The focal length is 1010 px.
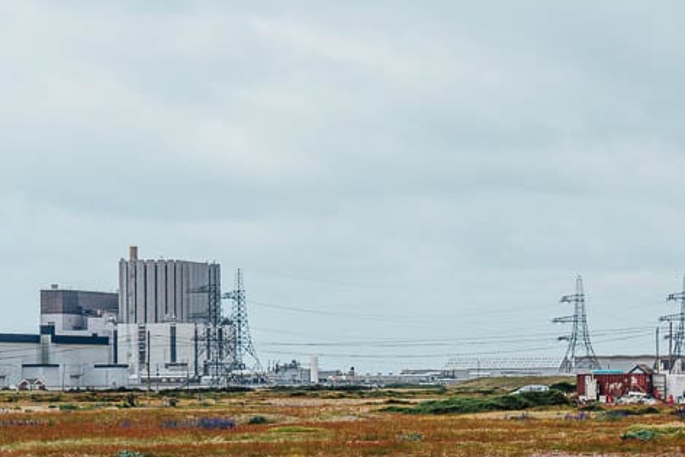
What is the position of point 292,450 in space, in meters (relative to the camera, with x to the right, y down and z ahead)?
(-2.63, 11.68, 52.49)

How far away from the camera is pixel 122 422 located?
76.0 metres

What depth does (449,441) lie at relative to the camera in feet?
190

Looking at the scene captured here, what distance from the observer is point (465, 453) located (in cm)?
5076

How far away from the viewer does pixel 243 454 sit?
5111 centimetres

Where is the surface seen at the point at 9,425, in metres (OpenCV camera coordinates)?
(-24.36, 14.53, 74.30)

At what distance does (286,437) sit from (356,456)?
12658mm

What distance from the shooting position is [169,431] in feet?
218

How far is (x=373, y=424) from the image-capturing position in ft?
240

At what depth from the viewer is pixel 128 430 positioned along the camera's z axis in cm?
6752

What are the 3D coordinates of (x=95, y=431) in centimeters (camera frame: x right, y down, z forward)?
(-1645, 1358, 6724)

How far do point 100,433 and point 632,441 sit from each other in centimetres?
3378

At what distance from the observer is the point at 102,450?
5503cm

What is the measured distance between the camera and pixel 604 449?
51.4 metres

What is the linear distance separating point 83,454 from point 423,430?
23.6 metres

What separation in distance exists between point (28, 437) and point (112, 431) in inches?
223
